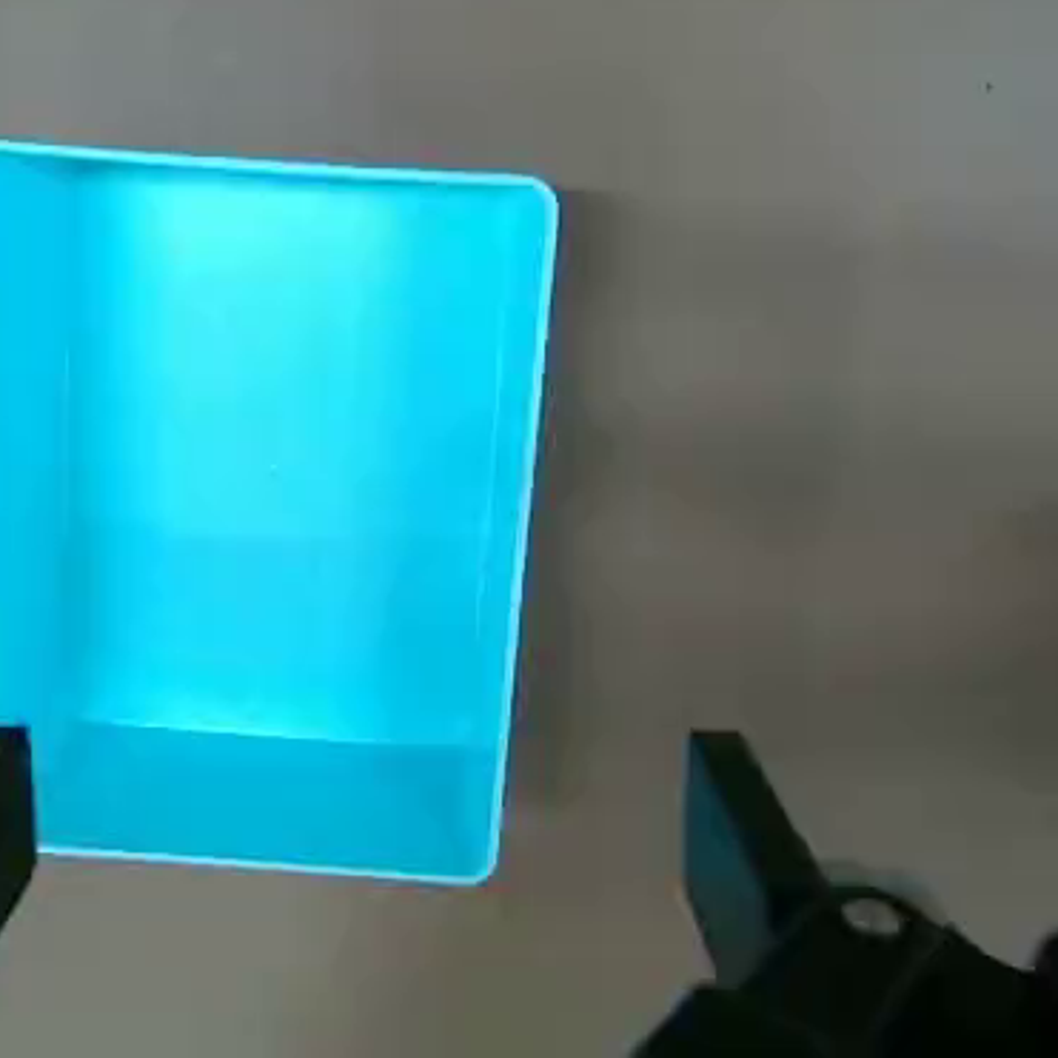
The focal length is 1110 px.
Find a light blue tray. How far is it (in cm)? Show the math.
Pixel: (252, 380)
Edge pixels: (214, 863), (260, 163)
Size in pixels = sqrt((260 - 214)**2 + (863 - 163)**2) = 702 px
Actual size ~ 33.2 cm
Distance from the camera = focal length * actual size / size in pixels = 1110 * 33.2 / 702 = 52.5 cm
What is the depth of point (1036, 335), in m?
0.548
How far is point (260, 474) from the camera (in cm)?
57.0
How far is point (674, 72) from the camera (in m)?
0.525
